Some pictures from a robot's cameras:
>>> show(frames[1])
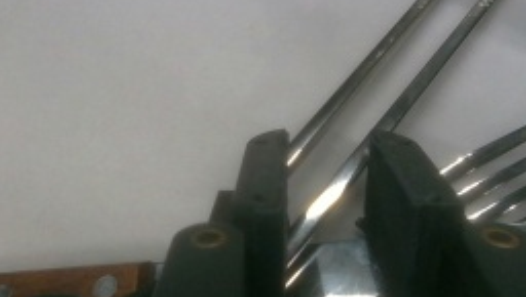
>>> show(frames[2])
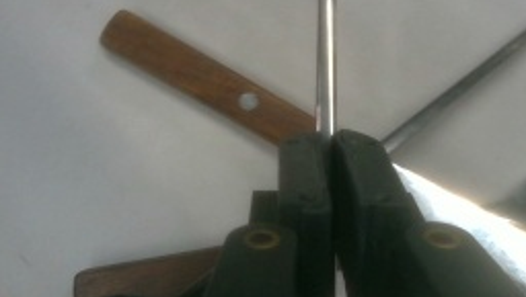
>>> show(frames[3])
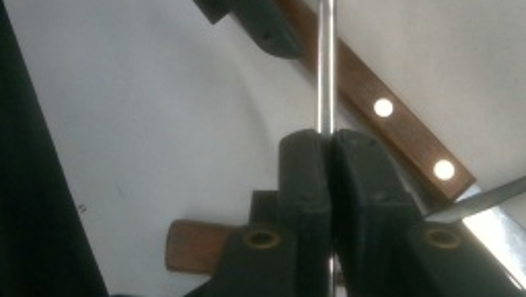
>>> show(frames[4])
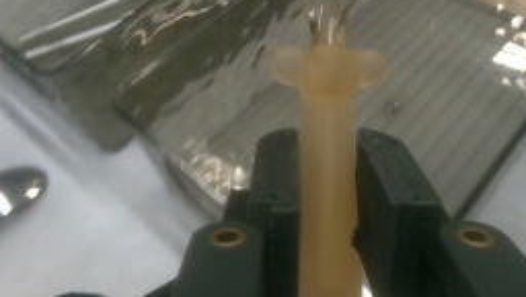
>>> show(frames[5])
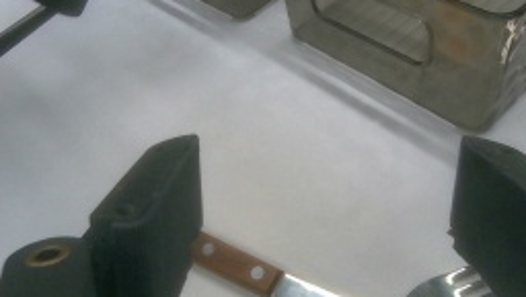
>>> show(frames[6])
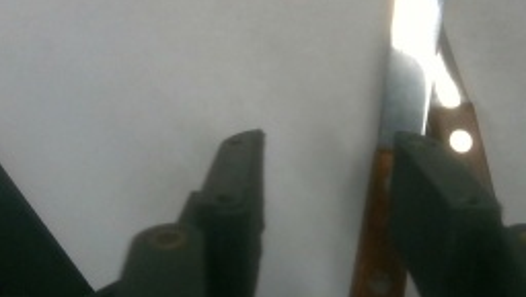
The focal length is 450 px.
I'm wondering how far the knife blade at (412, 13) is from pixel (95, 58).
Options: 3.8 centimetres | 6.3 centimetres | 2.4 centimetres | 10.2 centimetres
10.2 centimetres
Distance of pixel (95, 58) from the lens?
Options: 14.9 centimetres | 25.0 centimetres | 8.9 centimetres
14.9 centimetres
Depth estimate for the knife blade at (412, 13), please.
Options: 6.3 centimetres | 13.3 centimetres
13.3 centimetres
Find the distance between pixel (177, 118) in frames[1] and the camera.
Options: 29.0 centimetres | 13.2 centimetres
13.2 centimetres
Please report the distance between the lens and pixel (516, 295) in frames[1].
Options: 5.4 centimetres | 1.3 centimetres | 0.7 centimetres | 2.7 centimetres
5.4 centimetres
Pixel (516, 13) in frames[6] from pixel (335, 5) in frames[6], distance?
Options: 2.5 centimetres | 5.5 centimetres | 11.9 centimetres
5.5 centimetres
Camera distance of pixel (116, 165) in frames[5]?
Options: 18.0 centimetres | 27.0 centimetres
27.0 centimetres
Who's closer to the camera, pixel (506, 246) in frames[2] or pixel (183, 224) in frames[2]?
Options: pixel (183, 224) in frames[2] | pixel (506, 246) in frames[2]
pixel (506, 246) in frames[2]
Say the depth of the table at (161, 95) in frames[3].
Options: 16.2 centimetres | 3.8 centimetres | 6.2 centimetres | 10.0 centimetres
16.2 centimetres
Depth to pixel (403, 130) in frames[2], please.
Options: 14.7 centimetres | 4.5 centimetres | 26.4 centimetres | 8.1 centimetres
14.7 centimetres
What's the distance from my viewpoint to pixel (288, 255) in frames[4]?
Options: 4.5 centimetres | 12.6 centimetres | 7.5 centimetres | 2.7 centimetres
7.5 centimetres
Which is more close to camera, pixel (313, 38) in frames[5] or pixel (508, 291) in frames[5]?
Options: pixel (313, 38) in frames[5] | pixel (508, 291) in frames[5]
pixel (508, 291) in frames[5]
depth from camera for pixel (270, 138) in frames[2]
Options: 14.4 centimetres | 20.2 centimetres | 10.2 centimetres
14.4 centimetres
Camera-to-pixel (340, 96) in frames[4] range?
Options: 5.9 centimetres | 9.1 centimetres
9.1 centimetres
